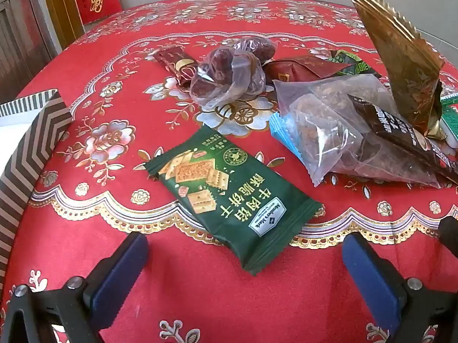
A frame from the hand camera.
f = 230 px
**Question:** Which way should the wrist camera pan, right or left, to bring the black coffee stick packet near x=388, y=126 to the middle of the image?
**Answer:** right

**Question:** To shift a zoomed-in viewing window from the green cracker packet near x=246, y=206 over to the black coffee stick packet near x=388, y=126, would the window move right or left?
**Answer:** right

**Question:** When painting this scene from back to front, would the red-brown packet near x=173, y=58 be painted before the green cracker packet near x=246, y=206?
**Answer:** yes

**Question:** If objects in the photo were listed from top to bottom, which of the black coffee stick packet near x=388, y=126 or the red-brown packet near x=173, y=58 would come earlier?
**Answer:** the red-brown packet

